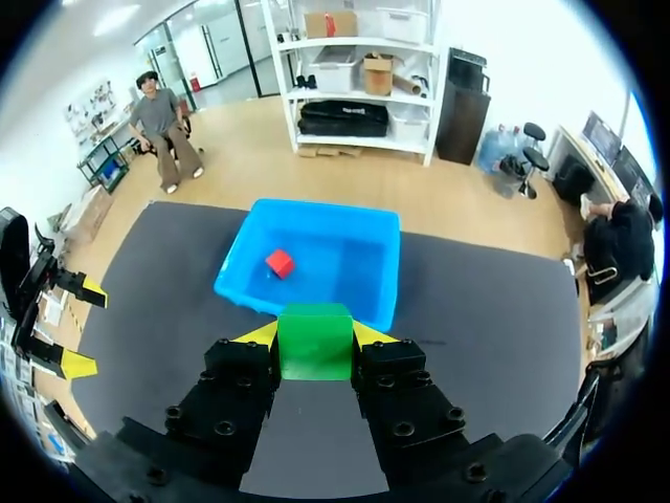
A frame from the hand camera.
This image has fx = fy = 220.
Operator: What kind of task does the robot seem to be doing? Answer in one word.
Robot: Sorting
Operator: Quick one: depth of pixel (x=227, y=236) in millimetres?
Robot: 410mm.
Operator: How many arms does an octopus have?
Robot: An octopus has eight arms.
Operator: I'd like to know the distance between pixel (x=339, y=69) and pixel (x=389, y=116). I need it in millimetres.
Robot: Estimated: 568mm.
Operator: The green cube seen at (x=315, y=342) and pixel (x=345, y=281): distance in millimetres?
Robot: They're about 240mm apart.
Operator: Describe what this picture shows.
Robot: A robot gripper holds a green block above a dark table with a blue bin containing a red block, in a room with white shelves and two people in the background.
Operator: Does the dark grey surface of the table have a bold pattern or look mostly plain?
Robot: It looks mostly plain, with no bold pattern.
